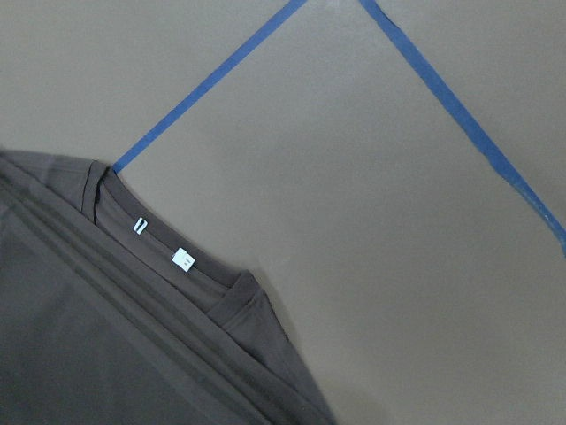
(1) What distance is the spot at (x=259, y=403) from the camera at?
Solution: 12.3 in.
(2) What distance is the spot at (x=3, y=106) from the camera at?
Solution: 16.9 in.
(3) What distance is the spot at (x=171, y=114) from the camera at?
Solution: 13.8 in.
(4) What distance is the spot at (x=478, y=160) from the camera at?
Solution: 10.5 in.
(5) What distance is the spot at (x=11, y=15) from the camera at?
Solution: 17.0 in.
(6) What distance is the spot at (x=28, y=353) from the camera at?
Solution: 15.7 in.
